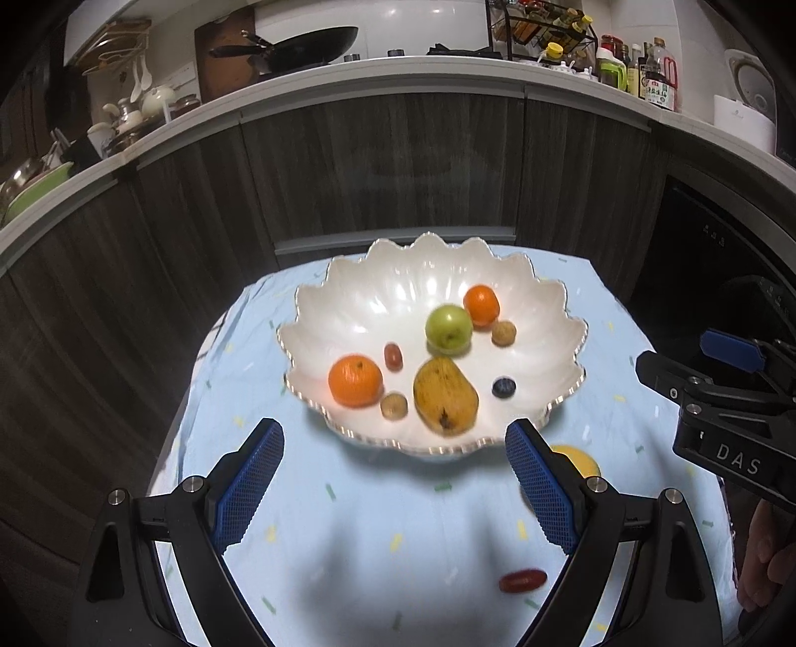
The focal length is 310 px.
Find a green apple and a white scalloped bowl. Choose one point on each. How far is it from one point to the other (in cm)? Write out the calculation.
Green apple: pixel (448, 326), depth ≈ 27.9 cm
White scalloped bowl: pixel (377, 299), depth ≈ 36.3 cm
Offset across the image ≈ 7.9 cm
Depth offset = 36.3 - 27.9 = 8.4 cm
Straight-line distance = √(offset across the image² + depth offset²) = √(7.9² + 8.4²) = 11.5 cm
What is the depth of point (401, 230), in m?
0.666
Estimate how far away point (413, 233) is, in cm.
66.4
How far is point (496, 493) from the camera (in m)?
0.210
